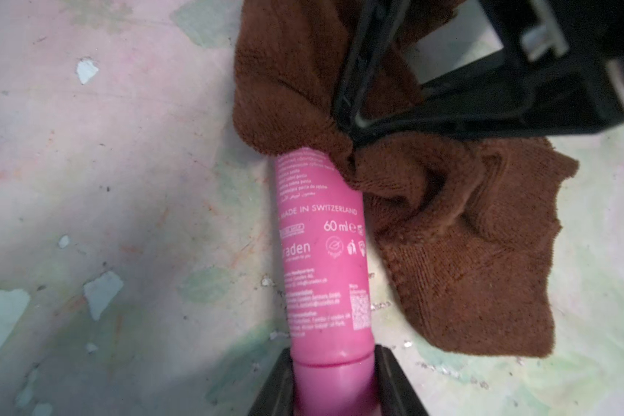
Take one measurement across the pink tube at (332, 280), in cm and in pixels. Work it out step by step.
Physical span ≈ 2.8 cm
Edges: (285, 285), (367, 278)
Span in the image = √((367 − 285)² + (285 − 278)²) = 82 px
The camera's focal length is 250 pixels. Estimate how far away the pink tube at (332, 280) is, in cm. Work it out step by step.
Depth = focal length × physical span ÷ span in the image = 250 × 2.8 ÷ 82 = 8.5 cm
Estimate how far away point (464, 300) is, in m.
0.099
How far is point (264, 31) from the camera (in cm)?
8.1
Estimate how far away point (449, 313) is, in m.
0.099
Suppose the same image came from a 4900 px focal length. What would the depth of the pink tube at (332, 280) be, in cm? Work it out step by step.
Depth = focal length × physical span ÷ span in the image = 4900 × 2.8 ÷ 82 = 167.3 cm
